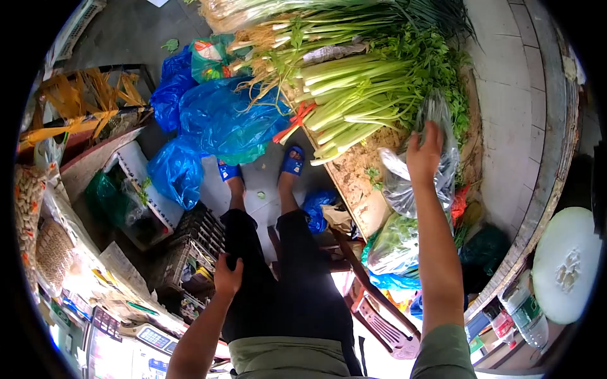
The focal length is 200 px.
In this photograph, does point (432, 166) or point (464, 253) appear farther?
point (464, 253)

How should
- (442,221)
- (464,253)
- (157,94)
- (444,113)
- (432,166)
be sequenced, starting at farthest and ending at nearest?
1. (464,253)
2. (157,94)
3. (444,113)
4. (432,166)
5. (442,221)

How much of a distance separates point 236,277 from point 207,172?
705 millimetres

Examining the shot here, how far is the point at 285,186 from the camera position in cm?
100.9

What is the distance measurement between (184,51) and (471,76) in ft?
4.298

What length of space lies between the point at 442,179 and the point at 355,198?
11.30 inches

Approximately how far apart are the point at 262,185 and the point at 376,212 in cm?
68.1

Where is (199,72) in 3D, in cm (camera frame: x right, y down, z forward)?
(-42.9, -45.7, 55.7)

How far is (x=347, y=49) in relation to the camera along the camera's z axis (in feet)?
1.219

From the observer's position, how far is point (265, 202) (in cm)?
116.3

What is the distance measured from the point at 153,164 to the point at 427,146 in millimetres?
1144

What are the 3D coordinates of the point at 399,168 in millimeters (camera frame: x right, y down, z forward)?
(231, -57, 469)

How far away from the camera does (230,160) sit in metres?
0.825

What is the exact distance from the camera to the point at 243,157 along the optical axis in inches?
30.94

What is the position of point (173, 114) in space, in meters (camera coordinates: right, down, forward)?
(-0.610, -0.340, 0.659)

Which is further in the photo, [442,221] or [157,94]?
[157,94]

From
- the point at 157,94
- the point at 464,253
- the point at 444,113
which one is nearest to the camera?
the point at 444,113

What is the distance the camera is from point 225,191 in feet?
3.442

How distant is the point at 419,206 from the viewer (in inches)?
14.97

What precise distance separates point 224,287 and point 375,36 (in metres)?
0.777

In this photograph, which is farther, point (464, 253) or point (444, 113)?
point (464, 253)

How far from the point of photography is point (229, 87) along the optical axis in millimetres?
585

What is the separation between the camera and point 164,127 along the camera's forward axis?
2.283 feet
